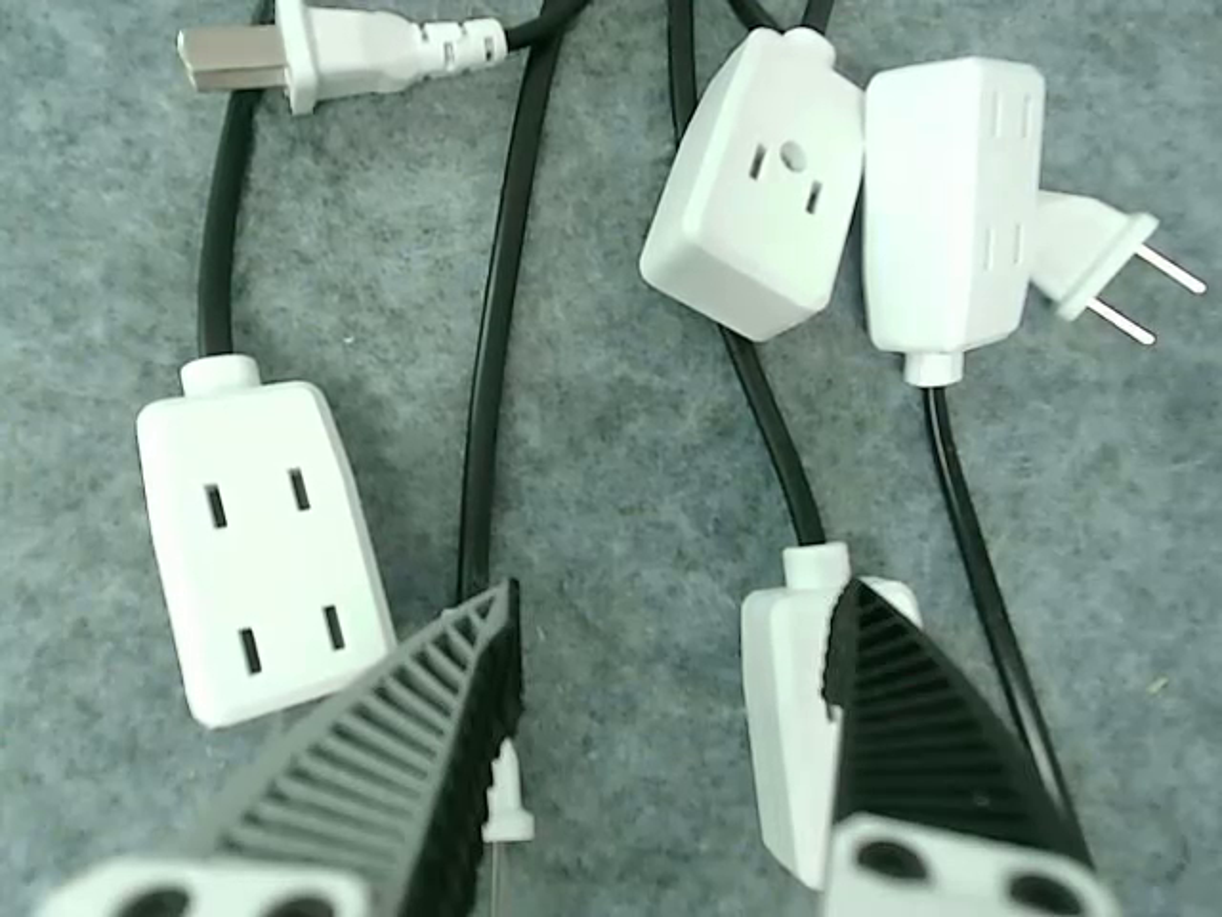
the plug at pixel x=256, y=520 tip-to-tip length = 5 cm
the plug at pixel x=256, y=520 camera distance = 13 cm
